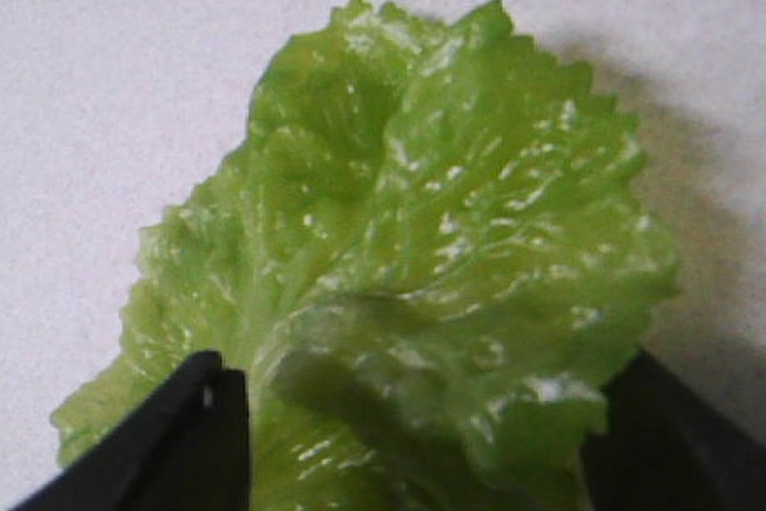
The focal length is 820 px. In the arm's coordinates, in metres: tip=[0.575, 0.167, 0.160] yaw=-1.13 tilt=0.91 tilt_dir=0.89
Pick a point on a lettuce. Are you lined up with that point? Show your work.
Lettuce: pixel (426, 259)
Spot straight below the gripper: (414, 406)
Gap right in the picture: about 0.002 m
Gap up in the picture: about 0.021 m
Picture right, in the arm's axes = (cos(yaw), sin(yaw)) = (cos(-1.13), sin(-1.13)) = (0.427, -0.904)
Picture up, in the arm's axes = (-sin(yaw), cos(yaw)) = (0.904, 0.427)
Move = gap right * picture right + gap up * picture up = 0.002 * (0.427, -0.904) + 0.021 * (0.904, 0.427) = (0.020, 0.007) m
Goal = tip + move = (0.575, 0.167) + (0.020, 0.007) = (0.595, 0.174) m
Distance to move = sqrt(0.020^2 + 0.007^2) = 0.021 m
Lined up (within 0.02 m)? 0.021 >= 0.02, so no
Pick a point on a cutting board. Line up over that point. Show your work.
Cutting board: pixel (750, 4)
Spot straight below the gripper: (414, 406)
Gap right in the picture: about 0.053 m
Gap up in the picture: about 0.063 m
Picture right, in the arm's axes = (cos(yaw), sin(yaw)) = (cos(-1.13), sin(-1.13)) = (0.427, -0.904)
Picture up, in the arm's axes = (-sin(yaw), cos(yaw)) = (0.904, 0.427)
Move = gap right * picture right + gap up * picture up = 0.053 * (0.427, -0.904) + 0.063 * (0.904, 0.427) = (0.080, -0.021) m
Goal = tip + move = (0.575, 0.167) + (0.080, -0.021) = (0.655, 0.146) m
Distance to move = sqrt(0.080^2 + (-0.021)^2) = 0.083 m
Lined up already (within 0.02 m)? 0.083 >= 0.02, so no
